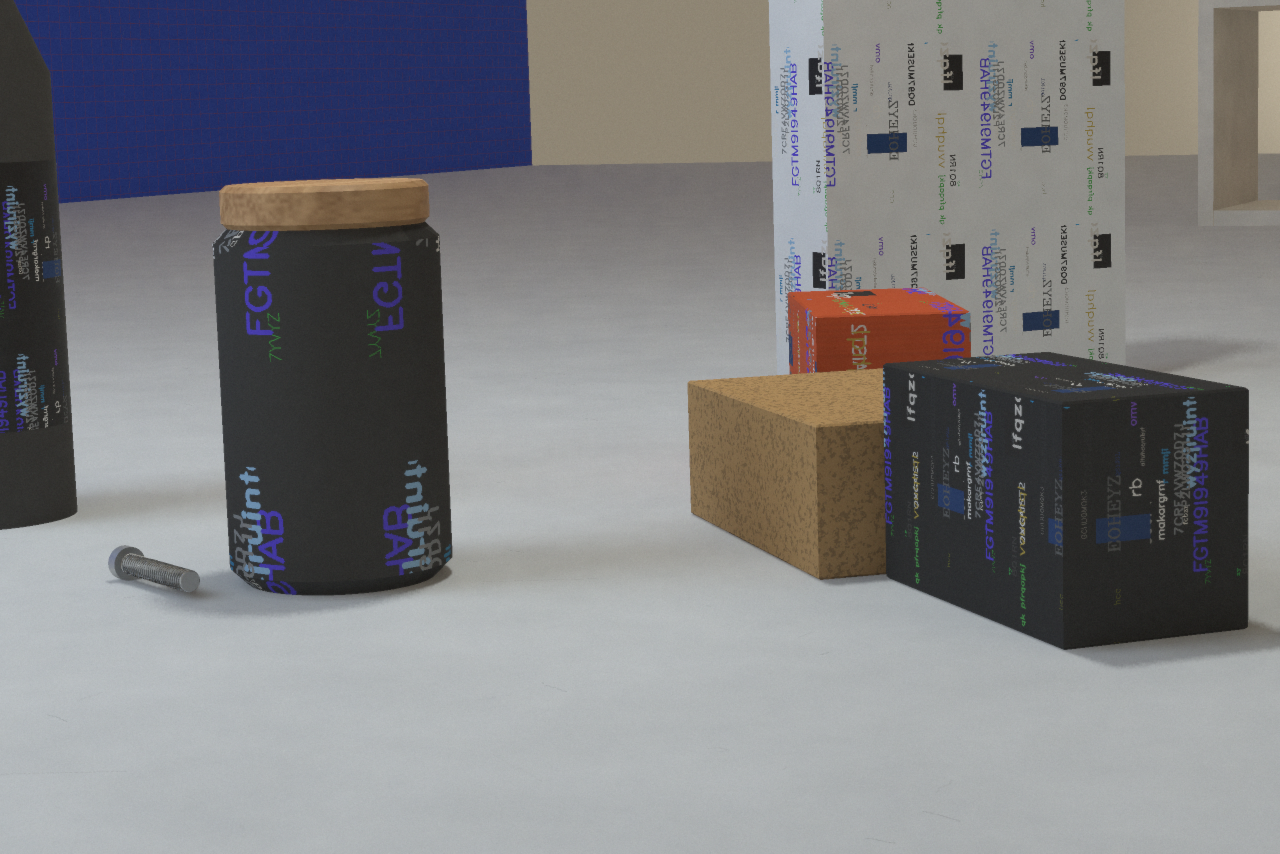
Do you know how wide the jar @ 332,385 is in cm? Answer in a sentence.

The jar @ 332,385 has a width of 7.9 cm.

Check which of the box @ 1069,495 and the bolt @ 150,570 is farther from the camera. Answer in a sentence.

Between the bolt @ 150,570 and the box @ 1069,495, the one that lies farther from the camera is the bolt.

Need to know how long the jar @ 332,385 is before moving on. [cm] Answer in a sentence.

The physical length of the jar @ 332,385 comes to roughly 14.3 cm.

